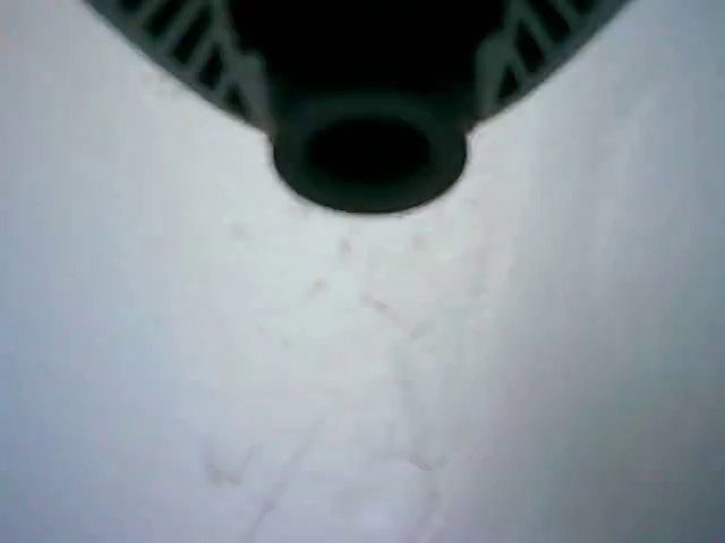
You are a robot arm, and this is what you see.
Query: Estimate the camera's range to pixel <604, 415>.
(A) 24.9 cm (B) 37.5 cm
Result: (A) 24.9 cm
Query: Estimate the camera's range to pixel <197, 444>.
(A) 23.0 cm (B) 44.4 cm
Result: (A) 23.0 cm
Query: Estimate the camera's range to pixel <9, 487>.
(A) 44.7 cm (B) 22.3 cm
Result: (B) 22.3 cm
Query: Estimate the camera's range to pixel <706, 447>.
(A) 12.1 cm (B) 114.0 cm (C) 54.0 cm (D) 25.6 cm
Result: (D) 25.6 cm
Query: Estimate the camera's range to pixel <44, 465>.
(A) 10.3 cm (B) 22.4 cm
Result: (B) 22.4 cm
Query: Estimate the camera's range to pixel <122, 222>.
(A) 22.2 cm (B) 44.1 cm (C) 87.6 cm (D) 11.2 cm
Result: (A) 22.2 cm
